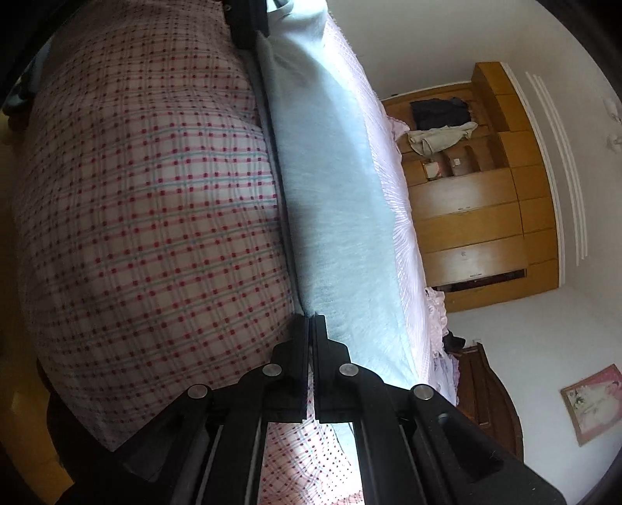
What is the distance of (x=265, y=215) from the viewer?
113 millimetres

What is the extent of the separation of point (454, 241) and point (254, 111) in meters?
3.052

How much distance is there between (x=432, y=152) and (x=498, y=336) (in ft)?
8.249

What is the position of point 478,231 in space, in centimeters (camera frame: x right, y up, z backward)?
(205.8, 36.4, -241.9)

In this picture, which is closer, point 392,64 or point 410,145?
point 392,64

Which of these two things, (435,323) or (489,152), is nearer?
(435,323)

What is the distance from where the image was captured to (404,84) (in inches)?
101.59

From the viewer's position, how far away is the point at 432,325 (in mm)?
1253

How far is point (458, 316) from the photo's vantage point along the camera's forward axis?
100.98 inches

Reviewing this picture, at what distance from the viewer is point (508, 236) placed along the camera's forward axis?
2.233m

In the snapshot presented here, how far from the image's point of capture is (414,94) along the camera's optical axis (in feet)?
9.194

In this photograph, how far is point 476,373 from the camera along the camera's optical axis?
4.689ft

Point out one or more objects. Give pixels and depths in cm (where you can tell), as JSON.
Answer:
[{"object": "wooden wardrobe", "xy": [478, 202], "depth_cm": 236.0}, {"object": "pants", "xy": [331, 194]}]

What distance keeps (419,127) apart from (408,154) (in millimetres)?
461

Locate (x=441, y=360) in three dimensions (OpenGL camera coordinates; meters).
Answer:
(0.820, -0.631, -1.267)

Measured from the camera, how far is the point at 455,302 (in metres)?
2.639

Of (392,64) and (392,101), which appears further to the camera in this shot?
(392,101)

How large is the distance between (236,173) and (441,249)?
3.039m
